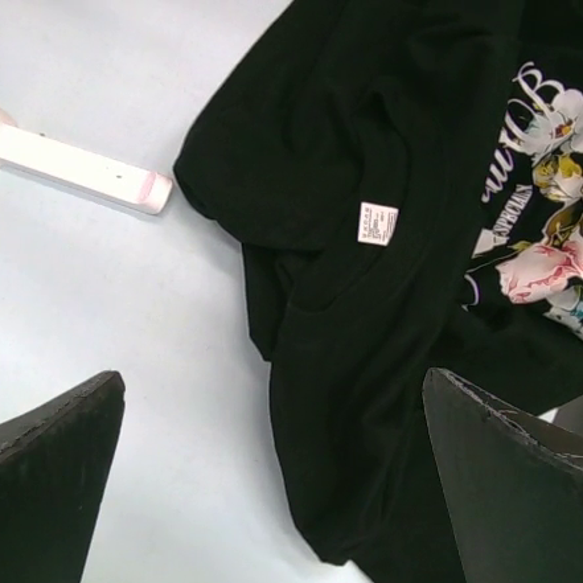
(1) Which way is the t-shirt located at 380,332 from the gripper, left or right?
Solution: Right
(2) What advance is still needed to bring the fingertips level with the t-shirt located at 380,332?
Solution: 13.2 cm
